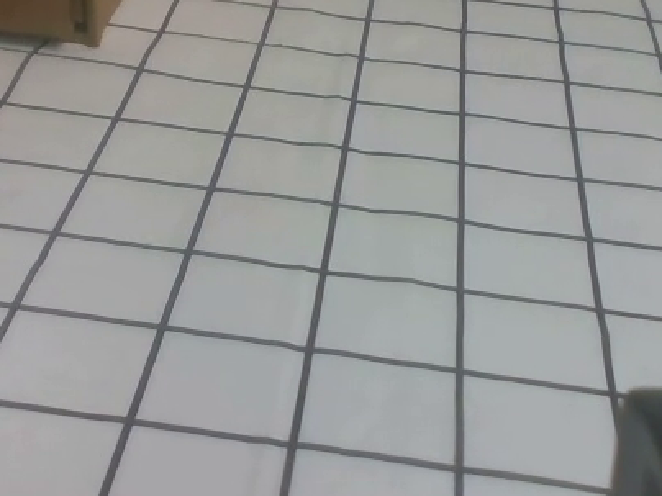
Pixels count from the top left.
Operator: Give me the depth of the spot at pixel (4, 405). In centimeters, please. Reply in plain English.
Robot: Measured from the camera, the spot at pixel (4, 405) is 28.6 cm away.
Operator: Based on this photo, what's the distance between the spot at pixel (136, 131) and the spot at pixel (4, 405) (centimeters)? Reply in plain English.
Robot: The direct distance between the spot at pixel (136, 131) and the spot at pixel (4, 405) works out to 15.0 cm.
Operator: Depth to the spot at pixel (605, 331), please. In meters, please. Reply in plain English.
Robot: In this image, the depth of the spot at pixel (605, 331) is roughly 0.332 m.
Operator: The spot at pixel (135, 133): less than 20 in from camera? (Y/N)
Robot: Y
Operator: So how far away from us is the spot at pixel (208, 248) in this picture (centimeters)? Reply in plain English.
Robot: The z-distance from the camera to the spot at pixel (208, 248) is 34.9 cm.
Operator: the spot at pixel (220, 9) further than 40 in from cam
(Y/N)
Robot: N
